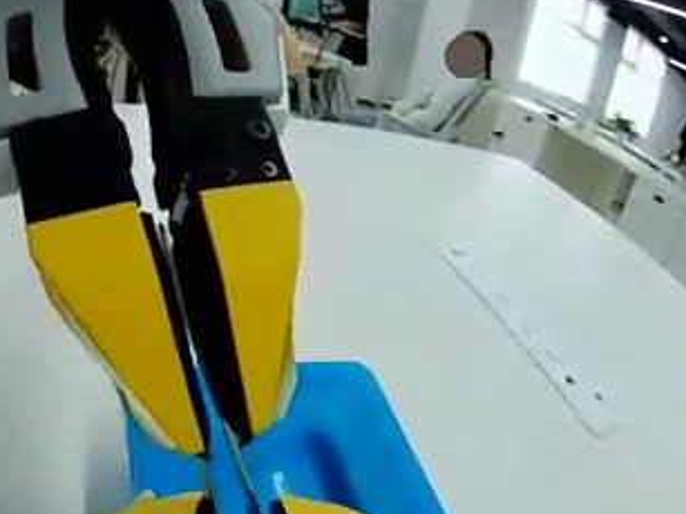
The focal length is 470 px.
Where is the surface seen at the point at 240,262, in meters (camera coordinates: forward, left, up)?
(0.087, 0.019, -0.001)

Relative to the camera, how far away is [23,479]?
17.0 cm

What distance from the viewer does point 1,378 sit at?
0.701ft

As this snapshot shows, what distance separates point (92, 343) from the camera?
0.236 ft

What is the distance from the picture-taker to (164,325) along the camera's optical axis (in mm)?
77

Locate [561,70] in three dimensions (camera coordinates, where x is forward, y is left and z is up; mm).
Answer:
(4691, -2575, 2095)

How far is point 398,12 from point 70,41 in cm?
480.5

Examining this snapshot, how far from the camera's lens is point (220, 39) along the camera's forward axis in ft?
0.334

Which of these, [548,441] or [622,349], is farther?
[622,349]

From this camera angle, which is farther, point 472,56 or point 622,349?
point 472,56

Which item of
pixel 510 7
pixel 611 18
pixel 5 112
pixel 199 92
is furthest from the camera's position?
pixel 611 18

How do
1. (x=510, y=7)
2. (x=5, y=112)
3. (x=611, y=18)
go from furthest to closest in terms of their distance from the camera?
(x=611, y=18), (x=510, y=7), (x=5, y=112)

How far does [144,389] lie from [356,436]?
0.178m

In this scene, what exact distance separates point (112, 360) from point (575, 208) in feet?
3.324

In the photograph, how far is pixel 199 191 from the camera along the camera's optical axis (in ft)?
0.286

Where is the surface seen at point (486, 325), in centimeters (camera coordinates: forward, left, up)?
(41.7, -13.2, -6.0)

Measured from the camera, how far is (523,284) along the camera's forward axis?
0.514m

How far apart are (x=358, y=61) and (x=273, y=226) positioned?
2650 millimetres

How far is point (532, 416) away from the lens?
32.6 cm

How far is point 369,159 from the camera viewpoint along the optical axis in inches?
29.70

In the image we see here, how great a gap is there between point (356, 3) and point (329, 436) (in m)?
2.069

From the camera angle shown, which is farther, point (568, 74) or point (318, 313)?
point (568, 74)

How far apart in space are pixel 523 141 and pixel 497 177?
2.465 metres
